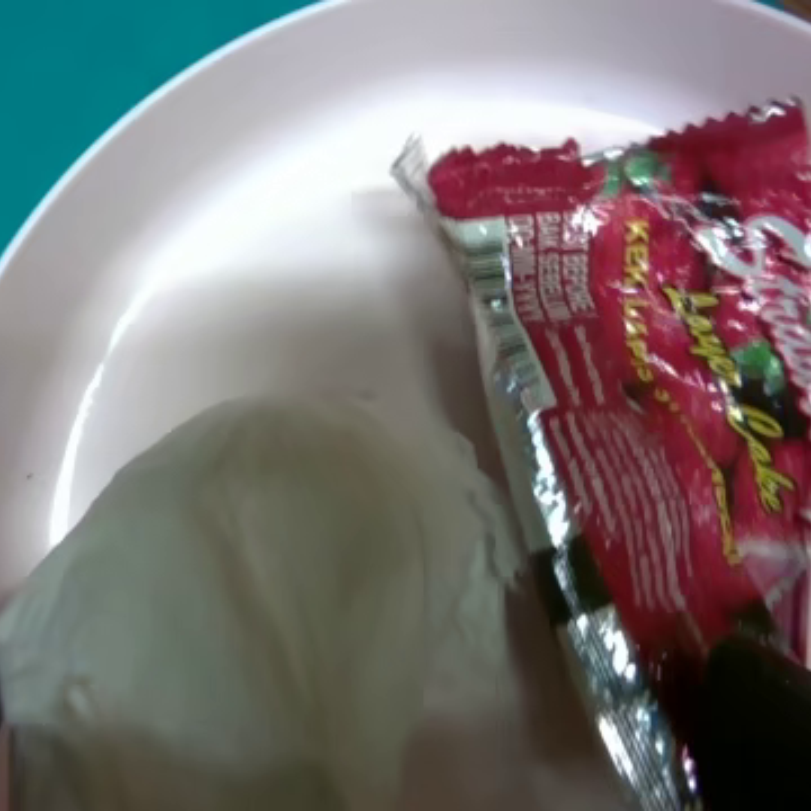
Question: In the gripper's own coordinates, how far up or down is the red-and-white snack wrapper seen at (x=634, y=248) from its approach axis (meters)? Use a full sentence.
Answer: The up/down move of the end effector in its own frame that lines it up with the red-and-white snack wrapper seen at (x=634, y=248) is 0.048 meters up.

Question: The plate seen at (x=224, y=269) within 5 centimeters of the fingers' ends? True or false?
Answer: False.

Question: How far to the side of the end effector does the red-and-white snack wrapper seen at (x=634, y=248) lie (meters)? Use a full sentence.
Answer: For the fingers to line up with the red-and-white snack wrapper seen at (x=634, y=248), the hand should shift 0.040 meters to the right.

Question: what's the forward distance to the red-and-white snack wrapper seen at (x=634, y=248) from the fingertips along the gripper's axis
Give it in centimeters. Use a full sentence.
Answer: The forward offset of the red-and-white snack wrapper seen at (x=634, y=248) from the gripper's fingertips along the gripper's axis is 3.0 centimeters.

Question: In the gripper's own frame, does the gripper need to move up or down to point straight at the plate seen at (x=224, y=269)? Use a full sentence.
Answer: In the end effector's frame, the vertical direction toward the plate seen at (x=224, y=269) is up.

